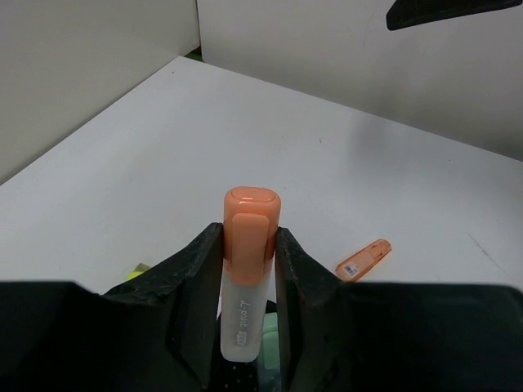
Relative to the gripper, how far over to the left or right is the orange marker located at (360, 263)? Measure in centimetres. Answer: Right 12.4 centimeters
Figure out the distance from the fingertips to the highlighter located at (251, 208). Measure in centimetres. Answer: 2.3 centimeters
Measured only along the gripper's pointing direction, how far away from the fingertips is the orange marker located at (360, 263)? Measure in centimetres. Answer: 10.3 centimeters
